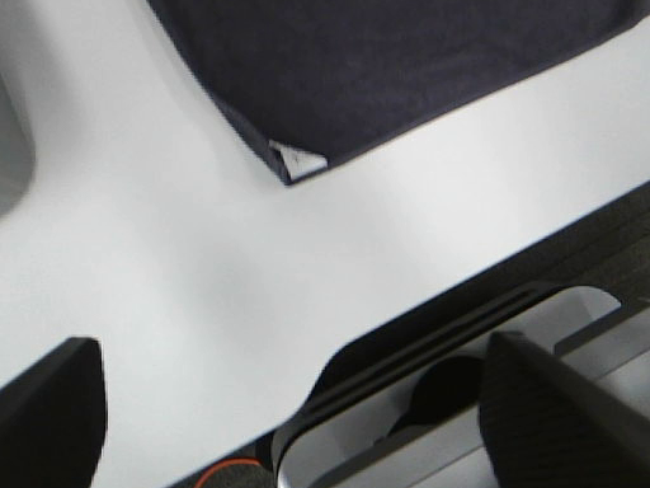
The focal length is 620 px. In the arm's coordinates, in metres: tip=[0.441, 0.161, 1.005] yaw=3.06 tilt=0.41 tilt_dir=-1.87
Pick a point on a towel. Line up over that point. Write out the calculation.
Towel: pixel (397, 26)
Where the gripper would land: (241, 279)
Error right in the picture ≈ 0.100 m
Error up in the picture ≈ 0.166 m
Picture right, in the arm's axes = (cos(yaw), sin(yaw)) = (cos(3.06), sin(3.06)) = (-0.997, 0.082)
Picture up, in the arm's axes = (-sin(yaw), cos(yaw)) = (-0.082, -0.997)
Move = error right × picture right + error up × picture up = 0.100 × (-0.997, 0.082) + 0.166 × (-0.082, -0.997) = (-0.113, -0.157) m
Target = tip + move = (0.441, 0.161) + (-0.113, -0.157) = (0.328, 0.004) m
Distance to move = √((-0.113)² + (-0.157)²) = 0.193 m
Lined up already (within 0.02 m)? 0.193 ≥ 0.02, so no
